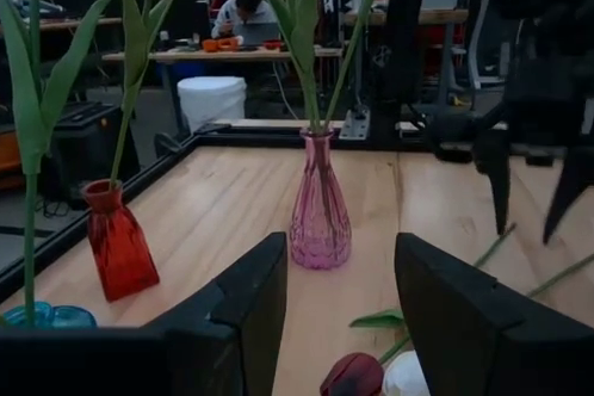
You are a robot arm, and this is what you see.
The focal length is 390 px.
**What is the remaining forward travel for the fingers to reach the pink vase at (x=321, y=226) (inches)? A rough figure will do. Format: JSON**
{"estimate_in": 10}

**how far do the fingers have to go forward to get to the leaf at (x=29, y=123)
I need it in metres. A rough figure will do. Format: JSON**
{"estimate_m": 0.12}

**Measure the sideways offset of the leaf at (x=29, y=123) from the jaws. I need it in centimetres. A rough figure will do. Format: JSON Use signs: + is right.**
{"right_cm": -17}

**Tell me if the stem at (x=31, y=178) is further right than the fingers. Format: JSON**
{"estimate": false}

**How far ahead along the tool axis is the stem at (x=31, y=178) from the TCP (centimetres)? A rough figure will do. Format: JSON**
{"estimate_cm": 11}

